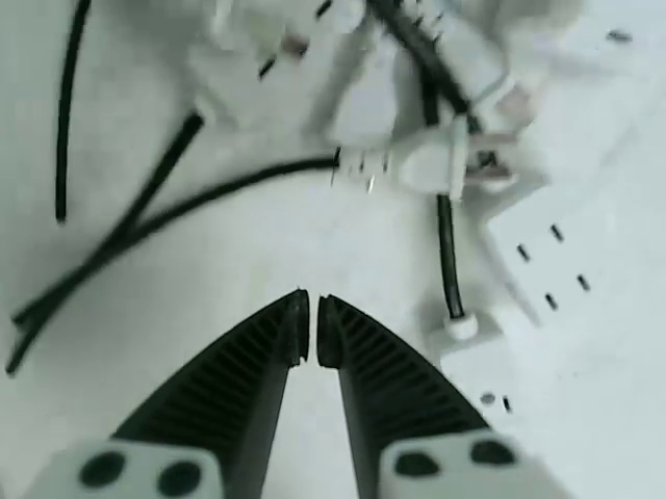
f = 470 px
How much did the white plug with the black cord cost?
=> The photo doesn't show what the plug cost, so I can't tell.
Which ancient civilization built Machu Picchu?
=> The Inca.
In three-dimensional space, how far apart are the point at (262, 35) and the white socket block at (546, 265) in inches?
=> approx 4.6 inches
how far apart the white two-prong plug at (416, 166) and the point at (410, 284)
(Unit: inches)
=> About 2.0 inches.
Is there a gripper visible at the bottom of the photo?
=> Yes, two gripper fingers reach up from the bottom edge.
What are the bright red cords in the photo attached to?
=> The cords are black, not red.
